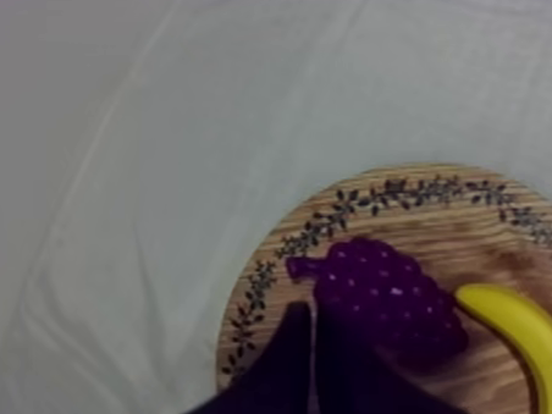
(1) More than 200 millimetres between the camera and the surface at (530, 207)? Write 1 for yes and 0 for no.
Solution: 1
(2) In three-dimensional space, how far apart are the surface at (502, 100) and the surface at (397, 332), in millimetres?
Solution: 206 millimetres.
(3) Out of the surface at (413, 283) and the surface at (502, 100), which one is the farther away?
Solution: The surface at (502, 100).
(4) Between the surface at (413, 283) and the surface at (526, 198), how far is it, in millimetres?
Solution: 113 millimetres.
